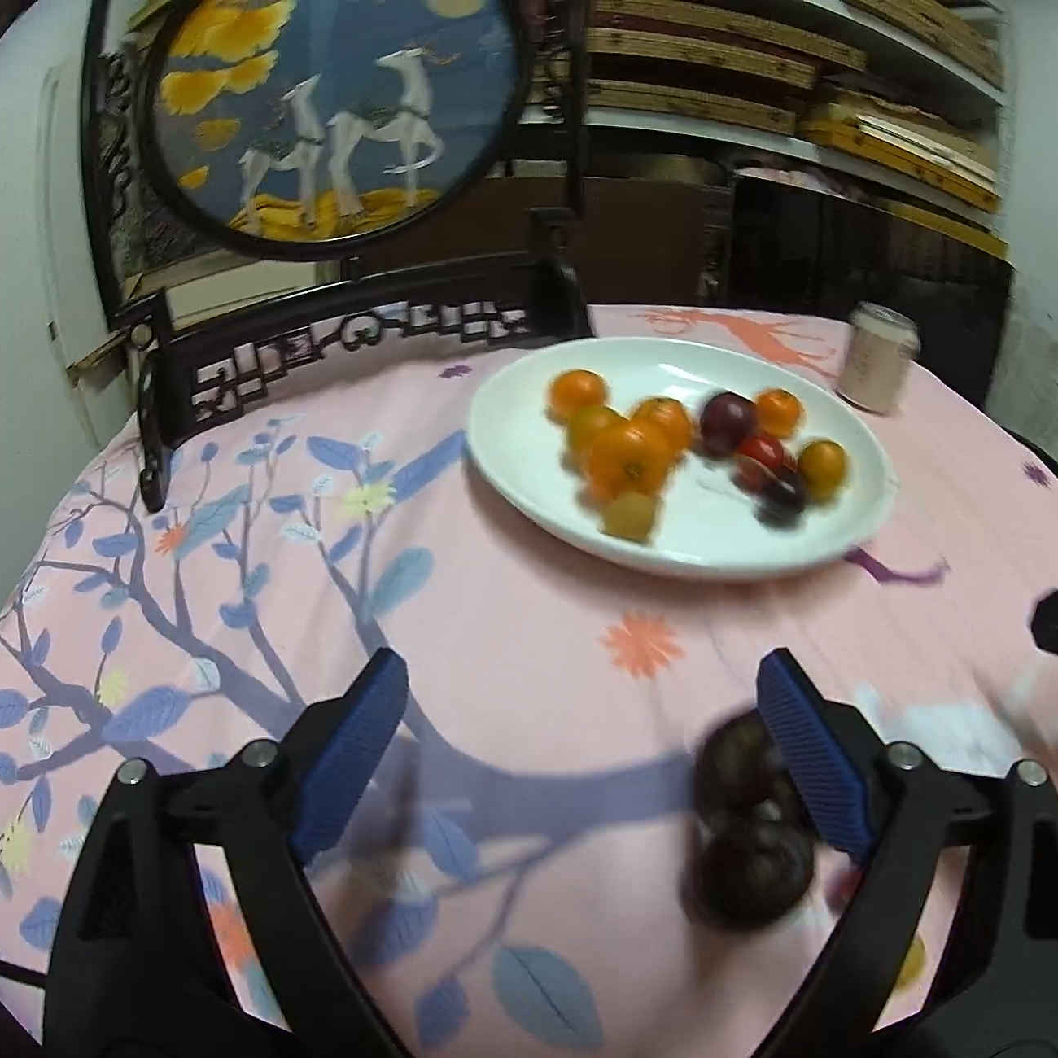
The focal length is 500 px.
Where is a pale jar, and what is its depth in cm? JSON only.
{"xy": [877, 354], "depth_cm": 36.6}
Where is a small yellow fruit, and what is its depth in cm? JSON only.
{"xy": [629, 514], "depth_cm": 23.1}
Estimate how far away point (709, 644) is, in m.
0.204
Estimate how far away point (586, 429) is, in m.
0.270
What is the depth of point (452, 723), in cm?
17.0
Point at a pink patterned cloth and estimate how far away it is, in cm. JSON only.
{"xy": [499, 651], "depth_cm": 19.7}
